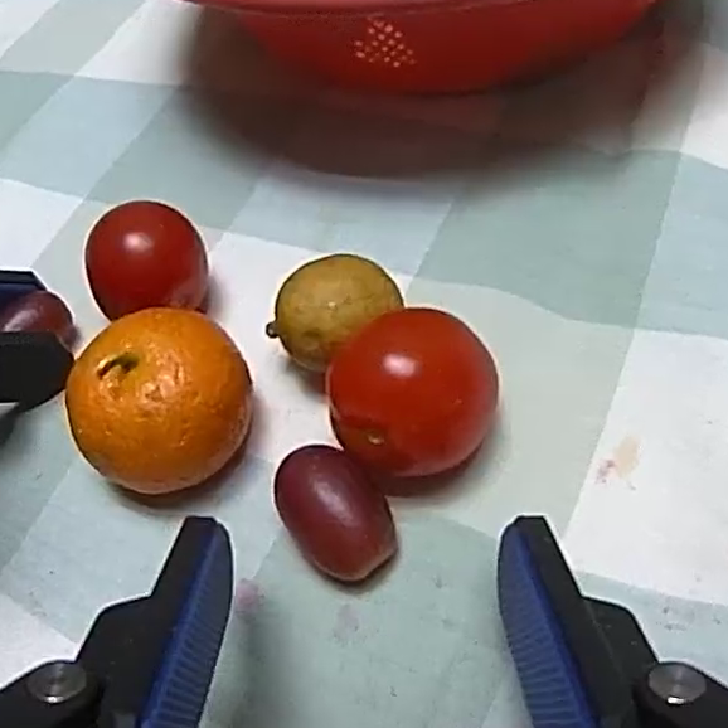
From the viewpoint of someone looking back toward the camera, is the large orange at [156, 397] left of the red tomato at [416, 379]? no
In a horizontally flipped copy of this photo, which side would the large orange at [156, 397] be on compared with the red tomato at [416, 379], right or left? right
